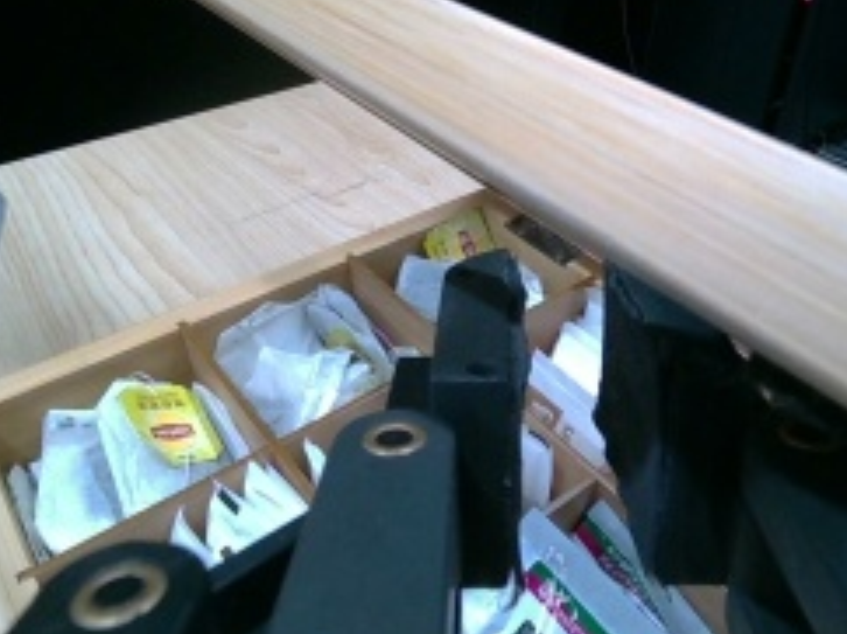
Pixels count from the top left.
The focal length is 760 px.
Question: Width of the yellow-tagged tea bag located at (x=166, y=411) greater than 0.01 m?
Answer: yep

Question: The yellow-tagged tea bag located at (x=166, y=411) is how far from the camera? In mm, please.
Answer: 249 mm from the camera.

